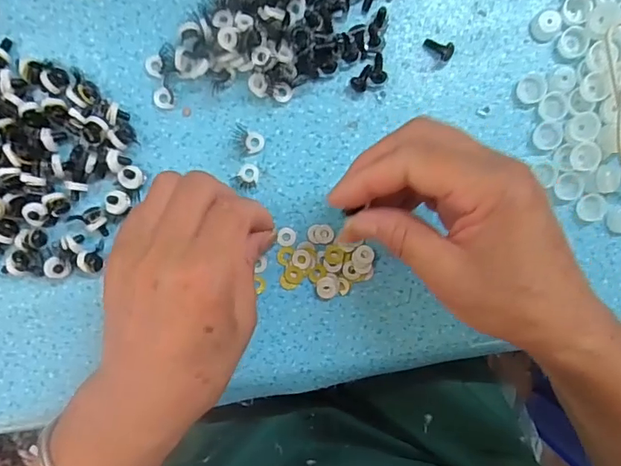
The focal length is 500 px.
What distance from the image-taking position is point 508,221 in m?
0.209

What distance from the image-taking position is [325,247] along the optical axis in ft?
1.007

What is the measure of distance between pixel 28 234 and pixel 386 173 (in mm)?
210

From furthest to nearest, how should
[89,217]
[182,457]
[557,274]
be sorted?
[182,457]
[89,217]
[557,274]

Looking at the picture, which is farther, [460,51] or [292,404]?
[292,404]

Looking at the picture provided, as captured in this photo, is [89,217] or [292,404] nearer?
[89,217]

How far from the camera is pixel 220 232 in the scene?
24.4cm

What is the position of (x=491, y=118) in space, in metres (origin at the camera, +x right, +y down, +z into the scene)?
(0.109, -0.067, 0.308)

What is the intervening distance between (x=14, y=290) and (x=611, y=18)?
0.382 metres

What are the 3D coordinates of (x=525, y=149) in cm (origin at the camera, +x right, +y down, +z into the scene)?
(13.1, -4.9, 30.9)

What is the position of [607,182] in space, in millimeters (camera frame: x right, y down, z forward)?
(179, -29, 299)

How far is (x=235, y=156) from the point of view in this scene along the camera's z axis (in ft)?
1.015

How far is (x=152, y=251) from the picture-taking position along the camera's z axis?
0.237 meters

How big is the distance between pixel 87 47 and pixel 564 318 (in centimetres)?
29.4

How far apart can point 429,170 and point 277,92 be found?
0.398 ft

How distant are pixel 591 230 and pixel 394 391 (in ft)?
0.610

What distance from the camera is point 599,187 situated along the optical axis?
11.83 inches

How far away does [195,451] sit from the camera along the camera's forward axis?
375mm

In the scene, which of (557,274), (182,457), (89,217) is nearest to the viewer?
(557,274)

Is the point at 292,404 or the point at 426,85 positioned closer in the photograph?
the point at 426,85

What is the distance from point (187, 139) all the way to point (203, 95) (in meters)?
0.027

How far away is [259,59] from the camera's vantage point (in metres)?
0.298

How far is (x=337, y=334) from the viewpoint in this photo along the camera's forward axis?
0.307 meters
